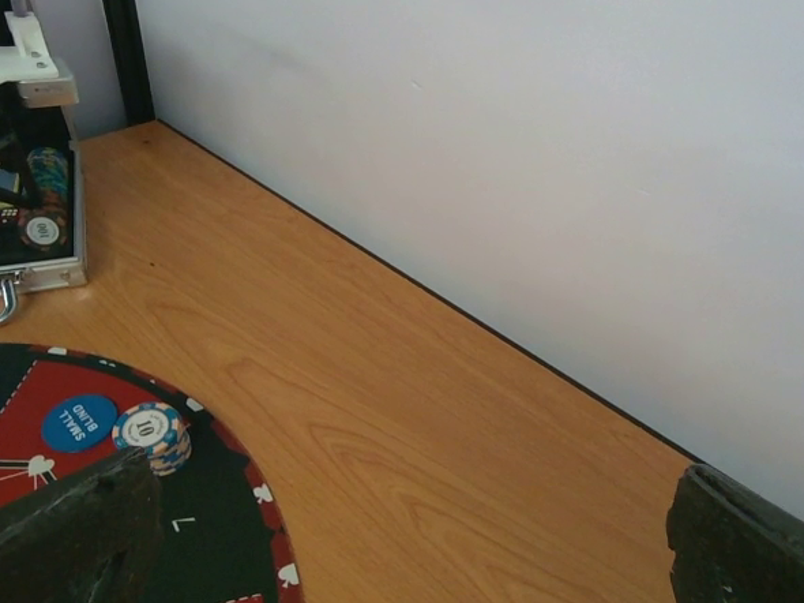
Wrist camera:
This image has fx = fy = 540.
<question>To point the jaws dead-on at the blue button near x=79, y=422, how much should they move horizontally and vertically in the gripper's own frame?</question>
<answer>Left by 24.8 cm; down by 18.8 cm.</answer>
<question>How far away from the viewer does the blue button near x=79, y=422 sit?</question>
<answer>38.8 cm.</answer>
